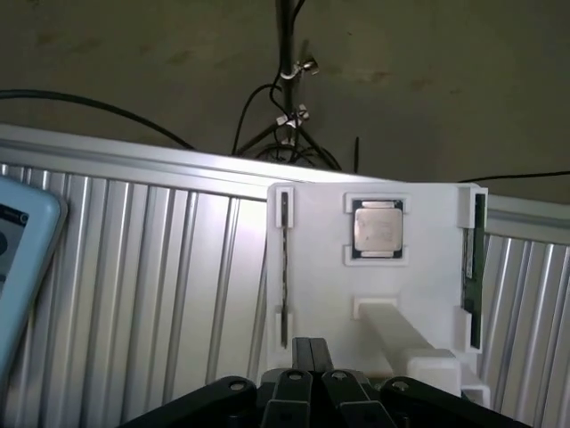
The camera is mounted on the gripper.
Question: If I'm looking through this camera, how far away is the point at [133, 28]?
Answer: It's about 1173 mm away.

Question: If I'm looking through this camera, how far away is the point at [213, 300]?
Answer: It's about 334 mm away.

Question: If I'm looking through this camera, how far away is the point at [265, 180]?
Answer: It's about 330 mm away.

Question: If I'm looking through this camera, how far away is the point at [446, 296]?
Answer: It's about 323 mm away.

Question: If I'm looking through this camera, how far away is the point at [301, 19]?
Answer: It's about 1175 mm away.

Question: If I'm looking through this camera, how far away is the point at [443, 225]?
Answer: It's about 321 mm away.

